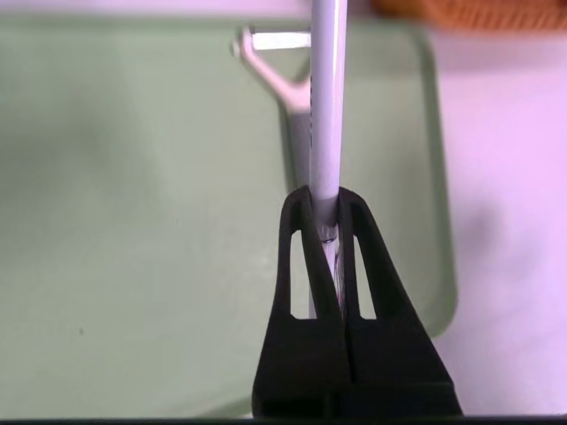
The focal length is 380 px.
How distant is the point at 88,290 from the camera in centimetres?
23.1

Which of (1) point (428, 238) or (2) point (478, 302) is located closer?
(1) point (428, 238)

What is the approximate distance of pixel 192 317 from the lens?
0.843 feet

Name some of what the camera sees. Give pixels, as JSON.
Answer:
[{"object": "white pen", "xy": [326, 107]}]

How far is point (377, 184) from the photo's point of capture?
30.8cm

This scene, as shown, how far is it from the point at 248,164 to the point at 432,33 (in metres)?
0.204

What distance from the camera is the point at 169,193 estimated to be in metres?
0.246

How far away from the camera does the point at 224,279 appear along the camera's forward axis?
0.864 ft

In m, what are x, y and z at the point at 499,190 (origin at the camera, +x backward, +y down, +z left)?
(-0.369, -0.021, -0.213)

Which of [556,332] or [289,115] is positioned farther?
[556,332]

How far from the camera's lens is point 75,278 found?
228 mm

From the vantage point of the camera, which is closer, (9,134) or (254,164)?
(9,134)

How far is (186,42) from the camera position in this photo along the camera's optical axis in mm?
243

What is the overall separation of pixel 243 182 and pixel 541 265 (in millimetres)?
344

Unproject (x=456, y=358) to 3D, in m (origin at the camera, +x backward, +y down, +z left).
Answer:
(-0.360, 0.140, -0.166)

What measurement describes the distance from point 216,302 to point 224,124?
0.121m

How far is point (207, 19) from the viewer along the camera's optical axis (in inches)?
9.65

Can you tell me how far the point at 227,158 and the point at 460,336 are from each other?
0.915 feet
